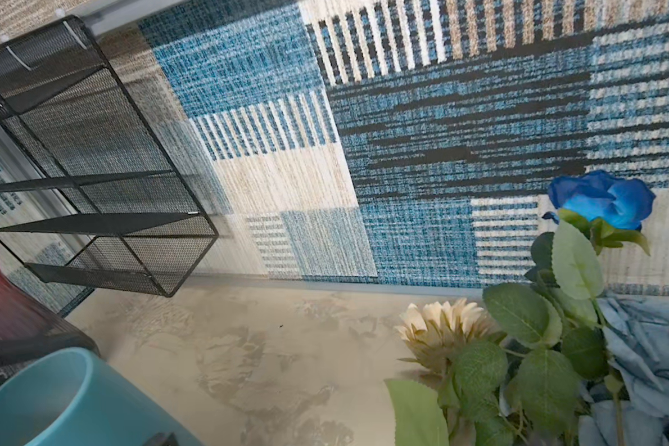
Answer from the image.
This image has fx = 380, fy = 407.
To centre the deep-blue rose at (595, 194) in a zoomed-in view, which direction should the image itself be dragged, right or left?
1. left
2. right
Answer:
1
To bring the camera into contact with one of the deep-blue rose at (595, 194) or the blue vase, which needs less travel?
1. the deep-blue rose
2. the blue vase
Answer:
2
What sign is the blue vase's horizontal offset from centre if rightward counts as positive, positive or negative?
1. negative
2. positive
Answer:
1
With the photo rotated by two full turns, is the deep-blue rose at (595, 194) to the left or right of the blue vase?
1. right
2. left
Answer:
1
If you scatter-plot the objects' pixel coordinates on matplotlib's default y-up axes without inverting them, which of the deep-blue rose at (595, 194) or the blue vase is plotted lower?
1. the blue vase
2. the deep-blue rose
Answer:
2
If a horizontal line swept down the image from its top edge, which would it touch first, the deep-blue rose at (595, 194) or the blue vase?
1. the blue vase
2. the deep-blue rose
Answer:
2
